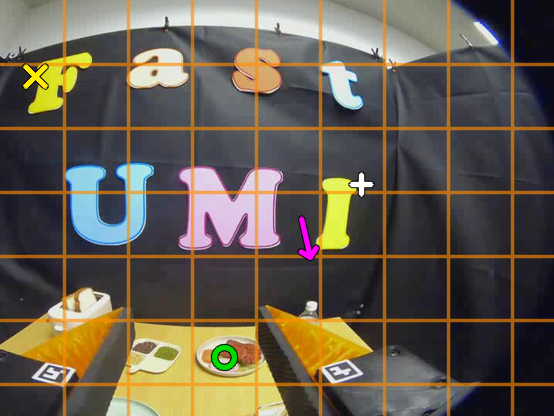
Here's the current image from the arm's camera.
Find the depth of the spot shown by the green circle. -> 59.0 cm
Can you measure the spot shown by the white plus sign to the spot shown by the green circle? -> 86.0 cm
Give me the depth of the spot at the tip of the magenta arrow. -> 95.3 cm
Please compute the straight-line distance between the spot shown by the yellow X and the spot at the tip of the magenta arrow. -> 148.5 cm
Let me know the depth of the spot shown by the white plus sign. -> 100.5 cm
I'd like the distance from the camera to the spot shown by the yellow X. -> 56.5 cm
